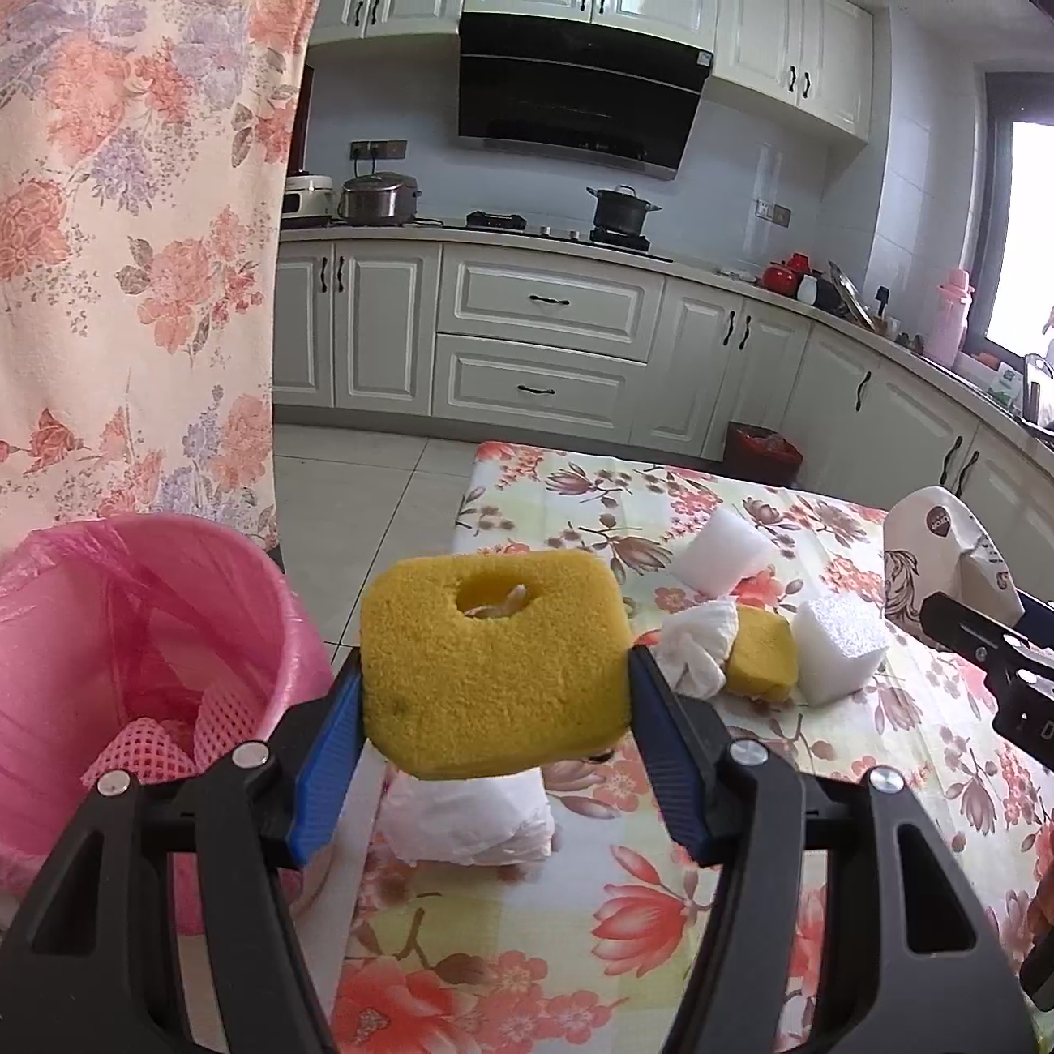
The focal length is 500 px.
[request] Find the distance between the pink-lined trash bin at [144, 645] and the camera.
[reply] Maybe 30.7 cm.
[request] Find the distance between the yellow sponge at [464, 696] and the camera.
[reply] Maybe 10.5 cm.
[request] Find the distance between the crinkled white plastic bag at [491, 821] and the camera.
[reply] Maybe 17.4 cm.
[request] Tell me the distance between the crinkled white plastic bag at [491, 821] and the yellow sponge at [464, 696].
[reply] They're about 10.4 cm apart.
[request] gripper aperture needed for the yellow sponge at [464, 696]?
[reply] The yellow sponge at [464, 696]: about 6.1 cm.
